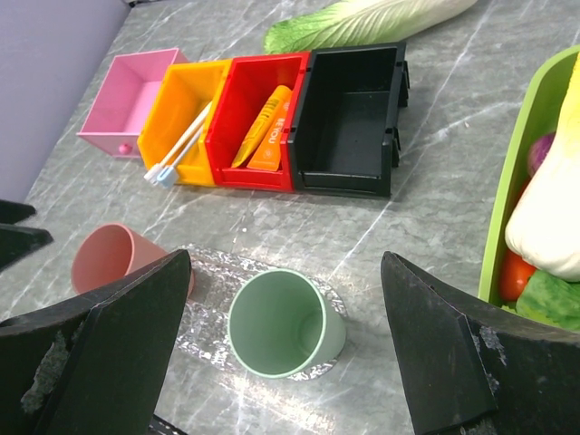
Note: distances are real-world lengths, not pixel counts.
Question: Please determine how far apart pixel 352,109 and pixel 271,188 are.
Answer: 16.2 cm

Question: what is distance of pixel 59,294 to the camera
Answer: 57.4 cm

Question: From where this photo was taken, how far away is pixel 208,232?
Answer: 51.2 cm

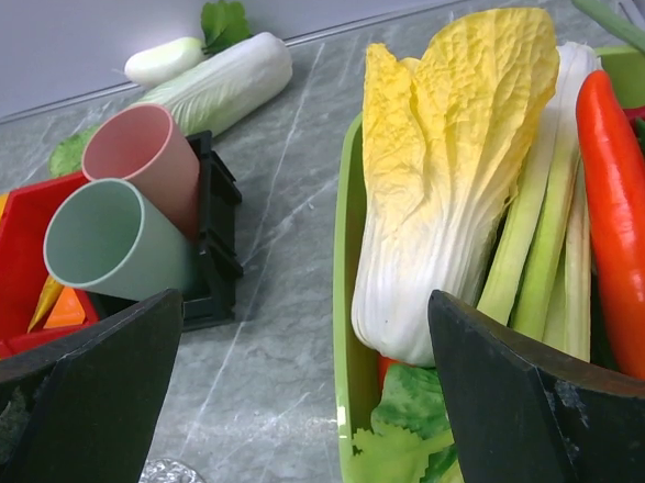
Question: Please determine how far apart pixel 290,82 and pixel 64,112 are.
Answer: 37.8 cm

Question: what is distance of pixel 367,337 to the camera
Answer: 26.6 cm

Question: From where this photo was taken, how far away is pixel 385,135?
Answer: 26.5 cm

